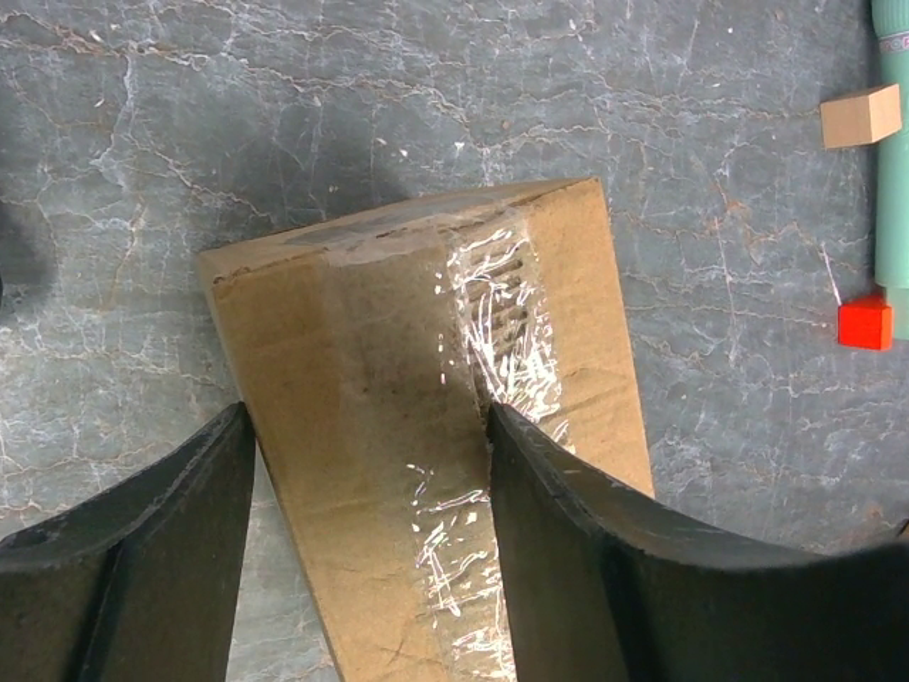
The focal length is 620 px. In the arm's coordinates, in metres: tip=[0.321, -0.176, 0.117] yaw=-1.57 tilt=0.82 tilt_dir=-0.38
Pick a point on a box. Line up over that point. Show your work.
Box: at (392, 313)
Going straight down, the gripper lands at: (371, 419)
Gap right in the picture ≈ 0.000 m
Gap up in the picture ≈ 0.027 m
Picture right, in the arm's axes = (cos(yaw), sin(yaw)) = (cos(-1.57), sin(-1.57)) = (0.001, -1.000)
Picture up, in the arm's axes = (-sin(yaw), cos(yaw)) = (1.000, 0.001)
Move = gap right × picture right + gap up × picture up = 0.000 × (0.001, -1.000) + 0.027 × (1.000, 0.001) = (0.027, 0.000) m
Target = tip + move = (0.321, -0.176) + (0.027, 0.000) = (0.348, -0.176) m
Distance to move = √(0.027² + 0.000²) = 0.027 m
Already lined up (within 0.02 m)? 0.027 ≥ 0.02, so no
